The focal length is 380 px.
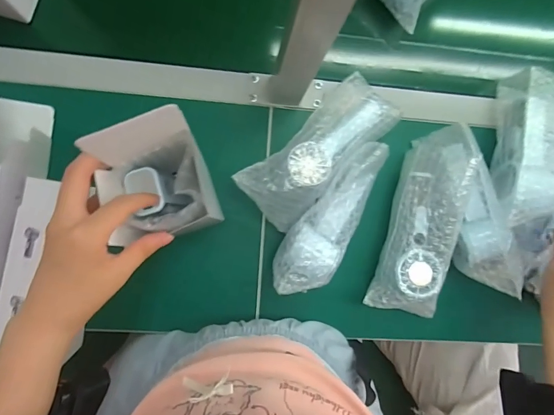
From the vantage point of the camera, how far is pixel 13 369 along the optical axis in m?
0.262

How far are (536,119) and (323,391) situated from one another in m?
0.413

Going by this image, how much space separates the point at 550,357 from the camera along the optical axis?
37.9 cm

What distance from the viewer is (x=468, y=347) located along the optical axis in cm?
99.6

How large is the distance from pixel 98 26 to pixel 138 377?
567 millimetres

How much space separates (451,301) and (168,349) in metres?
0.355

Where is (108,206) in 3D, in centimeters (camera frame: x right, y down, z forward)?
(-12.6, -0.1, 28.3)

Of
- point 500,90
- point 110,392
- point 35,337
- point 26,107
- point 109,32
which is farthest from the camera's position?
point 109,32

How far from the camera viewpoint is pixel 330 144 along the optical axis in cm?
44.3

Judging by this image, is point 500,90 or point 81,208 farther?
point 500,90

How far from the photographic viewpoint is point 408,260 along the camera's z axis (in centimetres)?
44.5

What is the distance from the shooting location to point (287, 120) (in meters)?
0.524

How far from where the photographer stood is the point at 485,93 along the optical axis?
52.6 cm

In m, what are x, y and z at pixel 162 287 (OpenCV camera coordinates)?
(-0.149, 0.103, 0.490)

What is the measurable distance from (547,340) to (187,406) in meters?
0.358

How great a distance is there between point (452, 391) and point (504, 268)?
0.770 meters

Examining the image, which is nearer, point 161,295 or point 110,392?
point 110,392

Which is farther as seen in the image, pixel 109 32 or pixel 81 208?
pixel 109 32

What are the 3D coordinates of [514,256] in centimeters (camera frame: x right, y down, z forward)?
(28.2, 5.8, 44.8)

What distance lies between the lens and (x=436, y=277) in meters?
0.449

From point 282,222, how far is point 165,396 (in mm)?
235

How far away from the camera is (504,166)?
482 mm

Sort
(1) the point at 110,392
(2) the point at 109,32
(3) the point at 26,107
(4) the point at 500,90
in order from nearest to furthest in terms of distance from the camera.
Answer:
1. (1) the point at 110,392
2. (3) the point at 26,107
3. (4) the point at 500,90
4. (2) the point at 109,32
